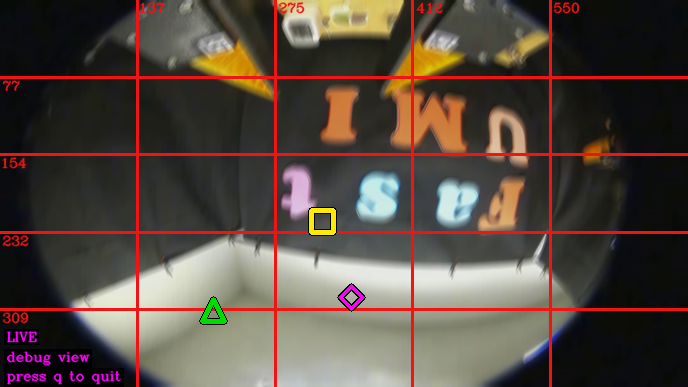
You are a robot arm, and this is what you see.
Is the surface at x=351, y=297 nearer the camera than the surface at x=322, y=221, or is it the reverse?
surface at x=322, y=221

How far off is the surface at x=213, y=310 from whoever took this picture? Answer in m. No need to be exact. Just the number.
2.0

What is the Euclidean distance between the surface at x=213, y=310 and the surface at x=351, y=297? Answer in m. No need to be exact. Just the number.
2.0

